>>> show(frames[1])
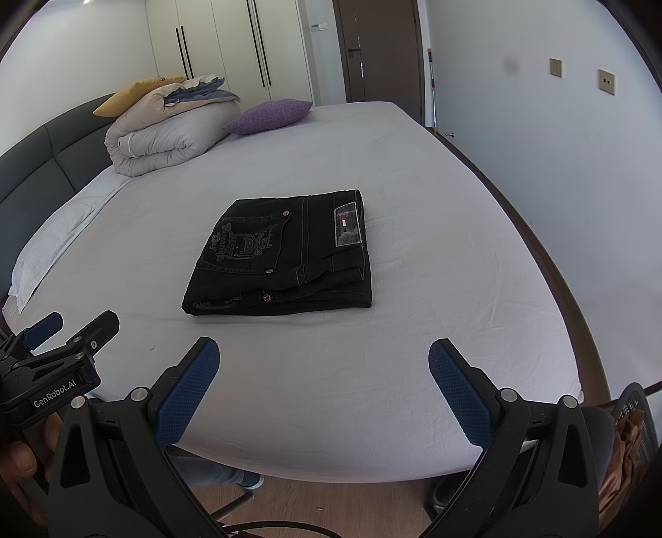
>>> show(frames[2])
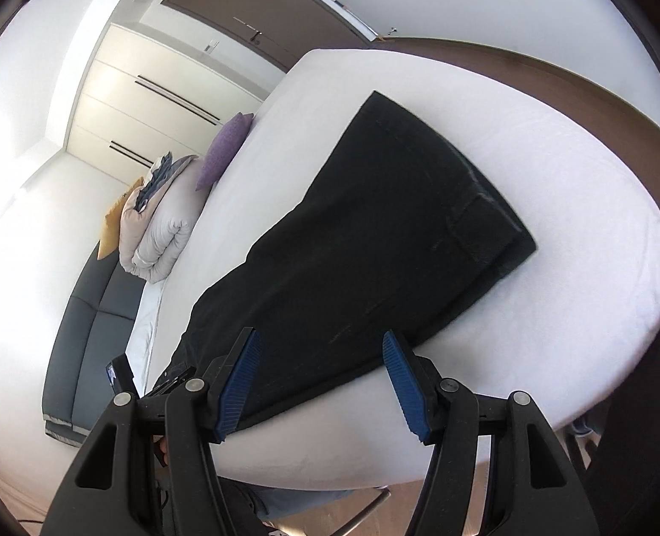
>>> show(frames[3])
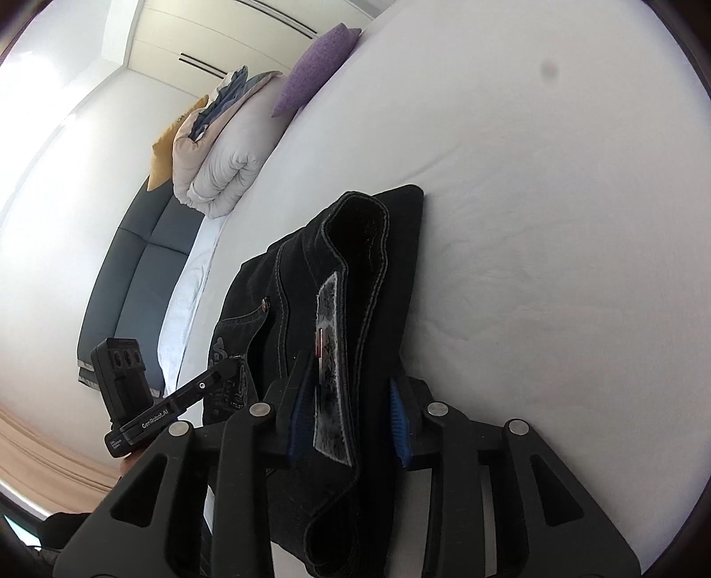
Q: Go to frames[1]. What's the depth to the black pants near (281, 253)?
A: Looks like 12.5 in.
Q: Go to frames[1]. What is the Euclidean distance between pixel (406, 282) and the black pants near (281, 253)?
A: About 6.1 in, straight-line.
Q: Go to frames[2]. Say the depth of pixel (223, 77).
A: Maybe 70.0 in.
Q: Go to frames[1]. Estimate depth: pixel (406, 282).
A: About 10.9 in from the camera.
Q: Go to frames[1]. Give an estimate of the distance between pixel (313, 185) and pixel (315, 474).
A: I'd say 19.4 in.
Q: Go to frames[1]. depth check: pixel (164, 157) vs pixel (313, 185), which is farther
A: Pixel (164, 157) is more distant.
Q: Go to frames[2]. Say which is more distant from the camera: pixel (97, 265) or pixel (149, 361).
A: pixel (97, 265)
